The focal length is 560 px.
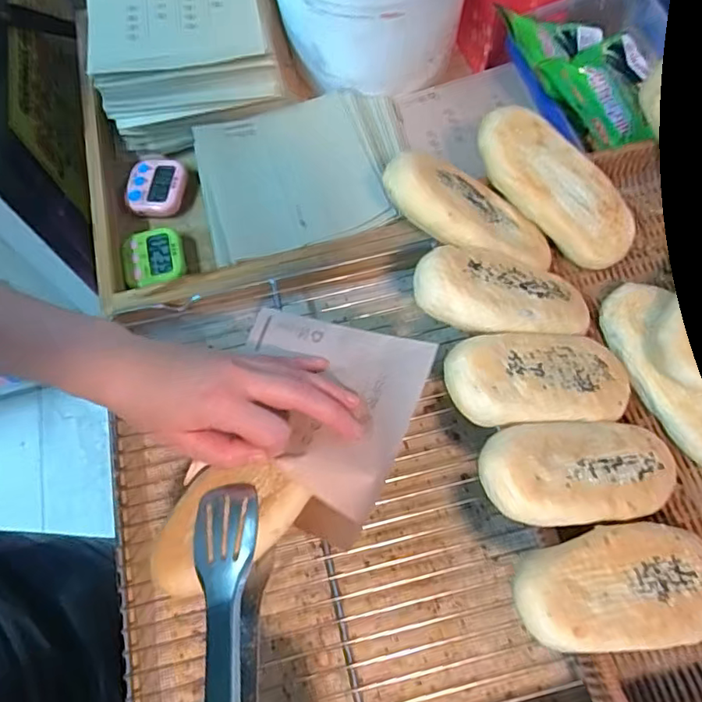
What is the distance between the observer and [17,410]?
140.5 cm

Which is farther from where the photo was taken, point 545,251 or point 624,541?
point 545,251

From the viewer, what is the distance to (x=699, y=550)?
0.35 m

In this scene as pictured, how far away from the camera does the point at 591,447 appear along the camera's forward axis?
0.36 meters

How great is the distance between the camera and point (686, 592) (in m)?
0.33

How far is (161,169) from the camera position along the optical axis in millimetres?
591

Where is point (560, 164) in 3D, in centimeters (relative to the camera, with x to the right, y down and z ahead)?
(16.4, -14.6, 44.2)

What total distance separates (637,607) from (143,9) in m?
0.67

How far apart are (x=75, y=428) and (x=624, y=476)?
1.32 m

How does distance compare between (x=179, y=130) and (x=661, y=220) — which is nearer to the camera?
(x=661, y=220)

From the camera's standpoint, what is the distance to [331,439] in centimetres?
37.5

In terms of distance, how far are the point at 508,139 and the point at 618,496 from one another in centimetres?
26.5

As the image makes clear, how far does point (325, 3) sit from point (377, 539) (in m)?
0.48

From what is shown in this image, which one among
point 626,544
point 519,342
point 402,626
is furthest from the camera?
point 402,626

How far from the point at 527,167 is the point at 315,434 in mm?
259

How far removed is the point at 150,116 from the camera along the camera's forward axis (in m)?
0.58

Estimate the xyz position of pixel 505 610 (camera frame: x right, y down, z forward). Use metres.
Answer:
(0.117, 0.197, 0.428)

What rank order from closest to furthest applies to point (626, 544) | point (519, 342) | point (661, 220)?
point (626, 544) < point (519, 342) < point (661, 220)

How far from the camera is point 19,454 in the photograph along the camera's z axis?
1.38 meters

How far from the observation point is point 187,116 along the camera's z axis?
1.936 feet

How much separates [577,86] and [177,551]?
1.744 ft

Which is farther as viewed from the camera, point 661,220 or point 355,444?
point 661,220

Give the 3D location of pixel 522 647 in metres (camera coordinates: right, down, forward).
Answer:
(0.126, 0.217, 0.415)
